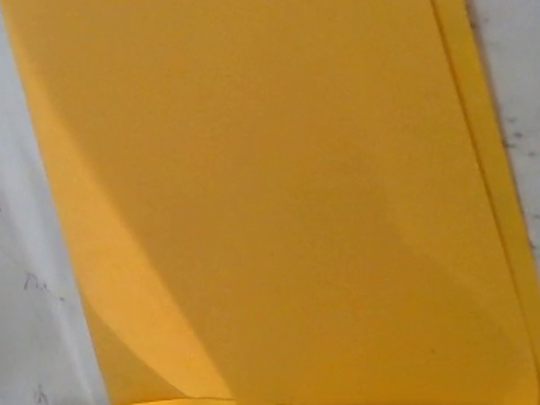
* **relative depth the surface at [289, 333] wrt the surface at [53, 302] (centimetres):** -6.0
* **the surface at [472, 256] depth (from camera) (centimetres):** 6.4
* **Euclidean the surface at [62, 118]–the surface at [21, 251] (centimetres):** 4.9
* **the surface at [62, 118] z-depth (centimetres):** 12.6
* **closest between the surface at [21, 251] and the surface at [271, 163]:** surface at [271, 163]
